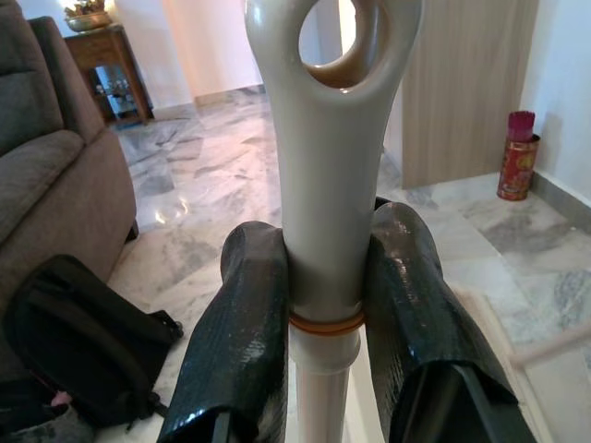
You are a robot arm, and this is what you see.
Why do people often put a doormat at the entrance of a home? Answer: It lets people wipe dirt and water off their shoes before they come in.
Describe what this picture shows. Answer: Two dark gripper fingers hold a pale handle with a hole in its end, in a room with a marble-look floor, a sofa, a black bag and a small wooden table.
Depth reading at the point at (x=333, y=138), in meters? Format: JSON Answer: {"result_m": 0.07}
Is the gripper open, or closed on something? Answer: Closed on something
